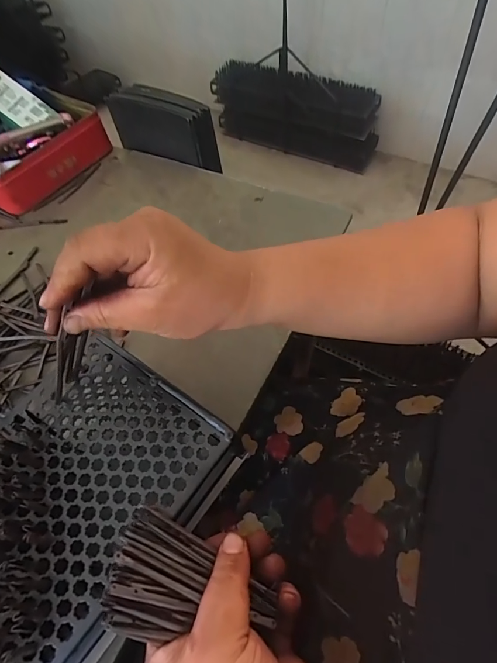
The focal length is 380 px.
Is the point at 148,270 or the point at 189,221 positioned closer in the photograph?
the point at 148,270

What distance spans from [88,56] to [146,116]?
1.525 metres

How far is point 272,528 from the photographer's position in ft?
1.164

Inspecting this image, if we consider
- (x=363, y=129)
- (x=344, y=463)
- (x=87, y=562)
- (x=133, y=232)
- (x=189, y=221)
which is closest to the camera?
(x=133, y=232)

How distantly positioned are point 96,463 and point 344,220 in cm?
41.5

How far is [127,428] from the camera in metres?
0.269

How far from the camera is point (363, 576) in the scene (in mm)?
238

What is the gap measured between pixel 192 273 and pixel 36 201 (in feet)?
1.451

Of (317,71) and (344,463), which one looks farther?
(317,71)

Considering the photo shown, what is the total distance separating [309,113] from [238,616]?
1.315 metres

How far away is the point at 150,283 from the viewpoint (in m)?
0.222

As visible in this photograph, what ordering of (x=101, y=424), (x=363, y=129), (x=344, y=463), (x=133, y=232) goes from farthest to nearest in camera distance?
(x=363, y=129) > (x=344, y=463) > (x=101, y=424) > (x=133, y=232)

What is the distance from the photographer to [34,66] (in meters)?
1.520

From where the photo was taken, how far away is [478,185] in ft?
4.438

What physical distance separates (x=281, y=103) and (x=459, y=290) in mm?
1137

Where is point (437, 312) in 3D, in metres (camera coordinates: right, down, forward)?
(0.144, -0.015, 0.293)

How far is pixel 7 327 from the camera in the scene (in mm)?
417

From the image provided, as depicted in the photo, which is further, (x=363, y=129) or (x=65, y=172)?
(x=363, y=129)

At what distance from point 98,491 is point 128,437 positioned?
0.038m

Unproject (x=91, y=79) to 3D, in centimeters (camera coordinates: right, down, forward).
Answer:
(-63.0, -101.0, 153.7)

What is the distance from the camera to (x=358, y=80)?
126.0 centimetres

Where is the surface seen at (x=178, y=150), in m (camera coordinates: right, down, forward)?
(-0.102, -0.264, 0.559)

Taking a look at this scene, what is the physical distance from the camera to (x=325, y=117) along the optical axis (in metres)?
1.206
